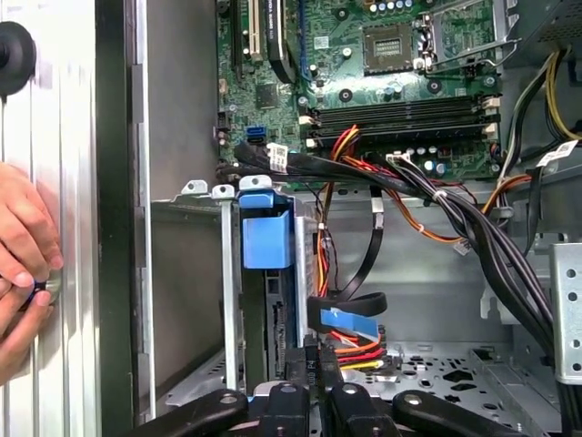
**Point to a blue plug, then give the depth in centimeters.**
<350, 322>, 19.3 centimeters

